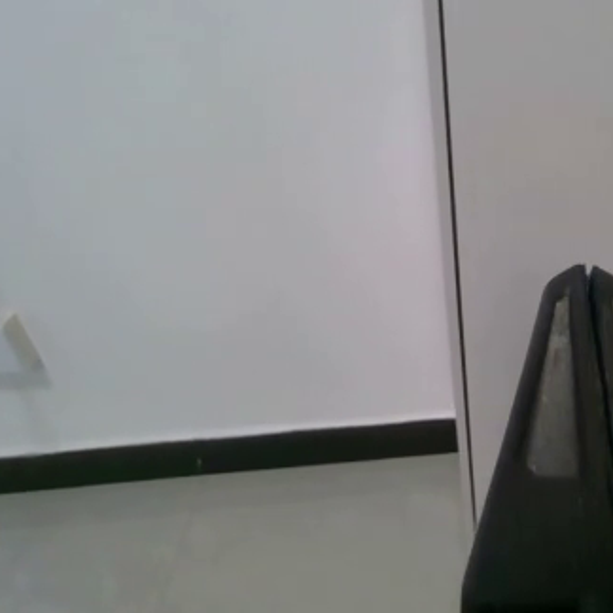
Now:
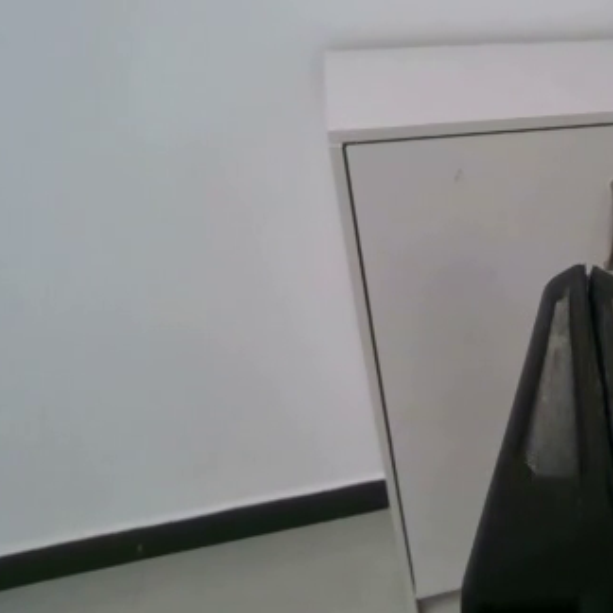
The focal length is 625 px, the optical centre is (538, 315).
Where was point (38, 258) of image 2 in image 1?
[121, 120]
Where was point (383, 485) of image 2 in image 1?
[453, 425]
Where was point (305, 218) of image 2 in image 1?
[394, 99]
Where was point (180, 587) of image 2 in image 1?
[236, 508]
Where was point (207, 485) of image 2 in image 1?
[271, 402]
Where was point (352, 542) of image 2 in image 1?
[415, 483]
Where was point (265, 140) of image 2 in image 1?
[358, 1]
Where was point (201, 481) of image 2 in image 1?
[266, 397]
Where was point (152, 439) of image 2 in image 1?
[220, 343]
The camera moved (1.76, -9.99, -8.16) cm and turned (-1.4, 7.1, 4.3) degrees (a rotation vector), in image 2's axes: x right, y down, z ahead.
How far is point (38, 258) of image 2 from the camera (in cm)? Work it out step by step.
Match in image 1: (121, 120)
Lens distortion: small
Without the rotation = (121, 120) rotated by (1.4, -7.1, -4.3) degrees = (-22, 121)
Disparity in y = 121 - 258 = -137 px
Pixels from centre = 121 - 315 = -194 px
Depth = (focal length * move down - pixels from centre * move ahead) / disparity = (625 * (-9.99) - (-194) * (-8.16)) / (-137) = (-6243.75 - 1583.04) / (-137) = -7826.79 / (-137) = 57.1 cm
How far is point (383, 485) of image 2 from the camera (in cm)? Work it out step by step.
Match in image 1: (453, 425)
Lens distortion: small
Without the rotation = (453, 425) rotated by (1.4, -7.1, -4.3) degrees = (381, 421)
Disparity in y = 421 - 485 = -64 px
Pixels from centre = 421 - 315 = 106 px
Depth = (focal length * move down - pixels from centre * move ahead) / disparity = (625 * (-9.99) - 106 * (-8.16)) / (-64) = (-6243.75 - (-864.96)) / (-64) = -5378.79 / (-64) = 84.0 cm
